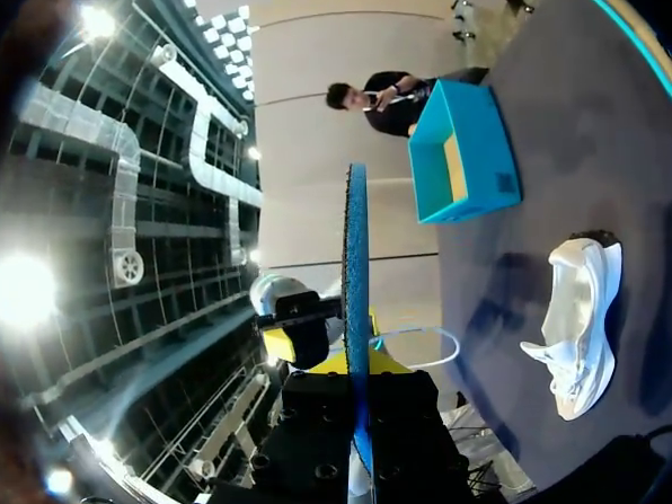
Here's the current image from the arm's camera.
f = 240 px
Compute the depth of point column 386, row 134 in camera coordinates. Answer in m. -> 1.77
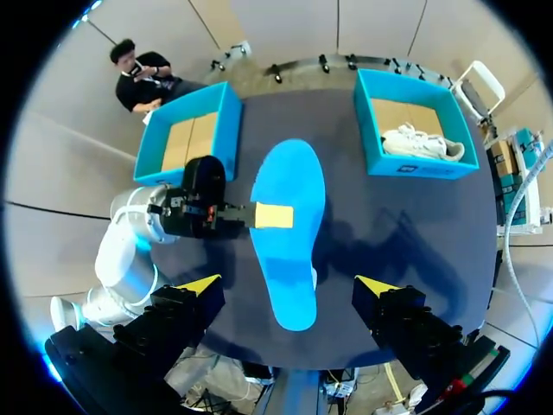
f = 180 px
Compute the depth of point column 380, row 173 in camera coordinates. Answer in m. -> 0.47
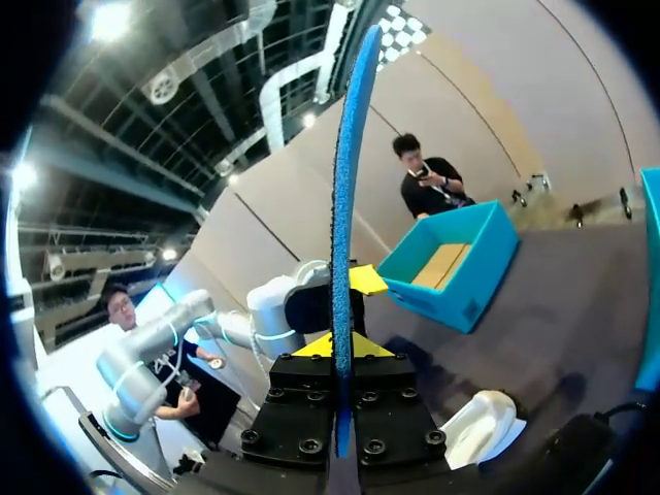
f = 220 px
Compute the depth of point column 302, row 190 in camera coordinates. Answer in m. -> 1.74
